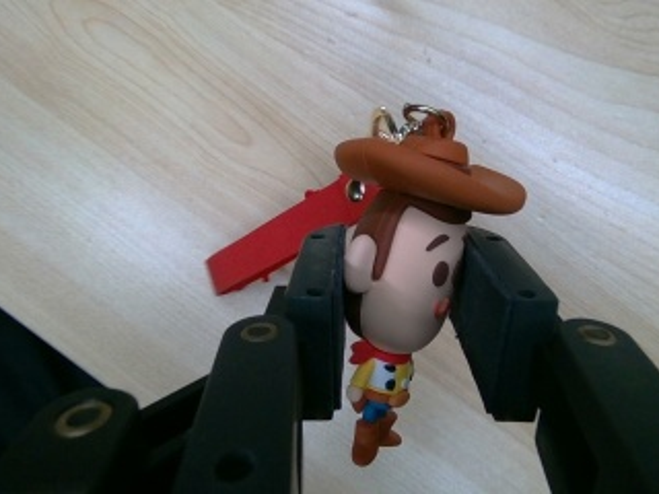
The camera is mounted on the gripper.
**How far is the red strap @ x=287, y=233 located from the small cowboy figure keychain @ x=404, y=278?
a) 11.2 cm
b) 6.1 cm**
a

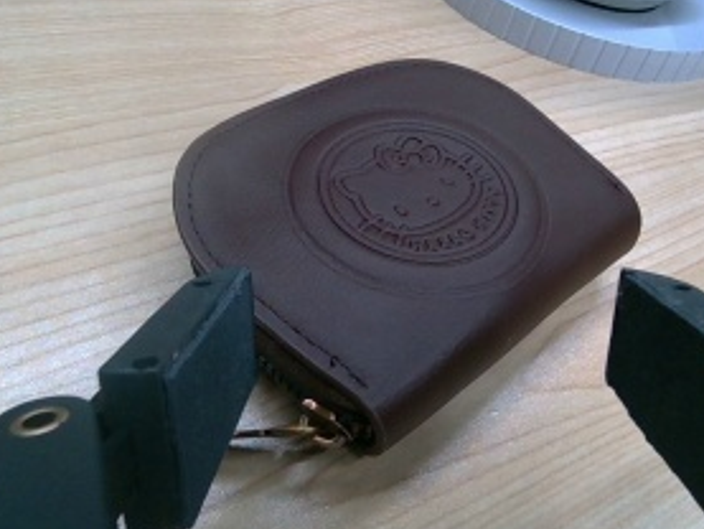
**How far is the spot at x=108, y=408 located from the brown leather coin pouch @ x=407, y=227?
a) 16.5 cm
b) 7.8 cm
c) 34.8 cm
d) 3.7 cm**
b

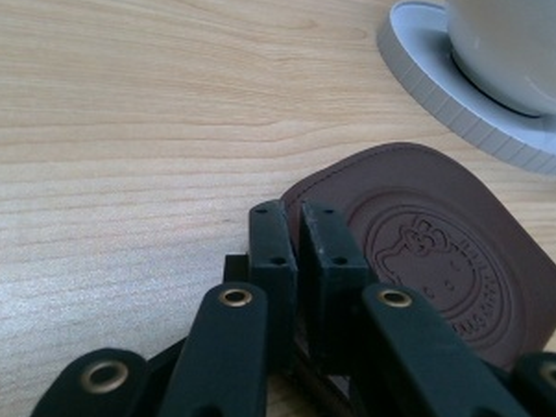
**How far is the spot at x=538, y=165 located from the spot at x=111, y=139?
a) 49.1 cm
b) 23.8 cm**
b

